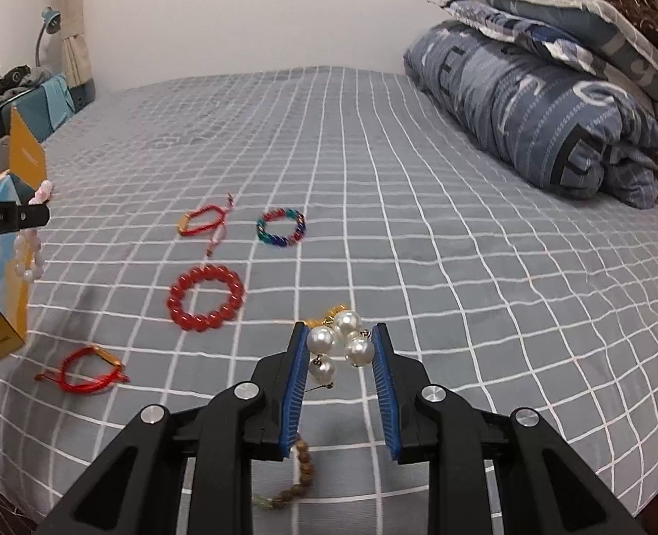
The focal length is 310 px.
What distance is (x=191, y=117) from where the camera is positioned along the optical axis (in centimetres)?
78.5

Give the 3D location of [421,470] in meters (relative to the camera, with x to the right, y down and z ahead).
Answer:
(0.057, 0.131, 0.163)

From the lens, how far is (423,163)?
53.2cm

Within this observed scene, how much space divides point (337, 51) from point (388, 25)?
231 mm

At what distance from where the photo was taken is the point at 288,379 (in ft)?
0.273

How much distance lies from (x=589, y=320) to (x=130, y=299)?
1.533 feet

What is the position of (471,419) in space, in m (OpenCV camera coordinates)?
(0.033, 0.036, 0.062)

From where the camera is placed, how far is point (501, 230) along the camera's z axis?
0.350 m

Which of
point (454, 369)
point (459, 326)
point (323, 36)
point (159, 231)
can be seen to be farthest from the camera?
point (323, 36)

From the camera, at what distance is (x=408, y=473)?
162 millimetres

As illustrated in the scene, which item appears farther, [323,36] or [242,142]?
[323,36]

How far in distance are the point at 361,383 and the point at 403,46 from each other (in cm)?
123.1

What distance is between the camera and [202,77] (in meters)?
1.001

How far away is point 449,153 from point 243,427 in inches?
25.82

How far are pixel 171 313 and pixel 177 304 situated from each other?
11 millimetres

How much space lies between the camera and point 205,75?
1.025 metres

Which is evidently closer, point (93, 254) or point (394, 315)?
point (394, 315)

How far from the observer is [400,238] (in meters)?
0.344

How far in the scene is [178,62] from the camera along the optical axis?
970 mm

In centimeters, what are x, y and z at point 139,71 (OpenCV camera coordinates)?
(-83.7, -83.5, 96.7)

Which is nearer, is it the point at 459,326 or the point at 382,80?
the point at 459,326

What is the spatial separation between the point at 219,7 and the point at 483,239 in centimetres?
125.2

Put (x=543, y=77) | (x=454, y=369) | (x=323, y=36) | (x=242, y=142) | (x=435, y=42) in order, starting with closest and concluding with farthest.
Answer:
(x=454, y=369), (x=543, y=77), (x=242, y=142), (x=435, y=42), (x=323, y=36)
